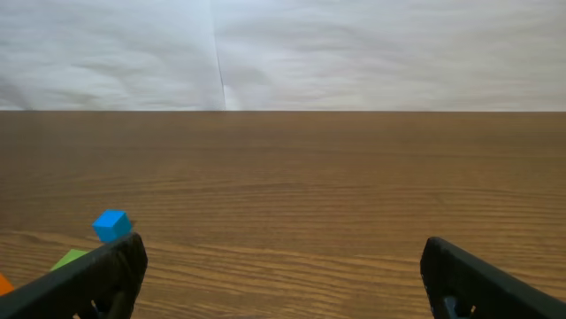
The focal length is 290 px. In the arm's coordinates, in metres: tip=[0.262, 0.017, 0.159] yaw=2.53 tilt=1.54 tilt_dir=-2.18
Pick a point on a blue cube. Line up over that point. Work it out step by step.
Blue cube: pixel (112, 226)
Going straight down, the gripper lands: below the image
Gap right in the image ≈ -0.206 m
Gap up in the image ≈ 0.175 m
Image right, in the arm's axes = (cos(yaw), sin(yaw)) = (cos(2.53), sin(2.53)) = (-0.819, 0.574)
Image up, in the arm's axes = (-sin(yaw), cos(yaw)) = (-0.574, -0.819)
Move = gap right × image right + gap up × image up = -0.206 × (-0.819, 0.574) + 0.175 × (-0.574, -0.819) = (0.068, -0.262) m
Goal = tip + move = (0.262, 0.017) + (0.068, -0.262) = (0.330, -0.245) m
Length of the move = √(0.068² + (-0.262)²) = 0.271 m
Already lined up (within 0.02 m)? 0.271 ≥ 0.02, so no
